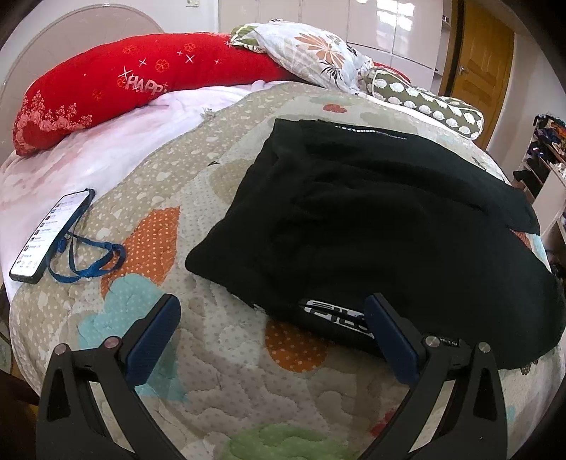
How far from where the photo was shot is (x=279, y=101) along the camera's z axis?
38.4 cm

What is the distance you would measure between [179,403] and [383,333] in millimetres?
113

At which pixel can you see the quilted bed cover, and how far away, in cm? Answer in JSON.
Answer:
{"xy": [219, 371], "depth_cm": 9.9}

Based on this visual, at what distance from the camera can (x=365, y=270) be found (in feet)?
0.431

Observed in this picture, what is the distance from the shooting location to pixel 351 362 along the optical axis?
0.102 m

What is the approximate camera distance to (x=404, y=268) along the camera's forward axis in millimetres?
129

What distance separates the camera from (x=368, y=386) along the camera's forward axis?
0.091m

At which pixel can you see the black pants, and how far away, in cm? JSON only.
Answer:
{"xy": [371, 219], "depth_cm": 15.0}

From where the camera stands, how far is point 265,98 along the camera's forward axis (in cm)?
40.0

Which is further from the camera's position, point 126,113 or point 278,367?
point 126,113

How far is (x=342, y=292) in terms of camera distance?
4.91 inches

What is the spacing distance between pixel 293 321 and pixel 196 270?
6.8 centimetres

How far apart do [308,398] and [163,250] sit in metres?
0.142

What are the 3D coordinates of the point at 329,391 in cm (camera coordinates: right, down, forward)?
(3.1, 8.7, 9.2)

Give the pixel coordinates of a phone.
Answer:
[50,236]

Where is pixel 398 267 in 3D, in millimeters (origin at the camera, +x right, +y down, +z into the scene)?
(86, 25, 130)

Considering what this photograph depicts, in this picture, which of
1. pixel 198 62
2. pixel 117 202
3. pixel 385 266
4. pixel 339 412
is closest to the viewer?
pixel 339 412

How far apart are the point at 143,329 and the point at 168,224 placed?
11.4 centimetres

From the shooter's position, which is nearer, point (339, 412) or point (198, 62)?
point (339, 412)

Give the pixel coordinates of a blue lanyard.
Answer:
(88, 262)

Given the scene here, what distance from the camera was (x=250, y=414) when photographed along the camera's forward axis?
0.277 ft
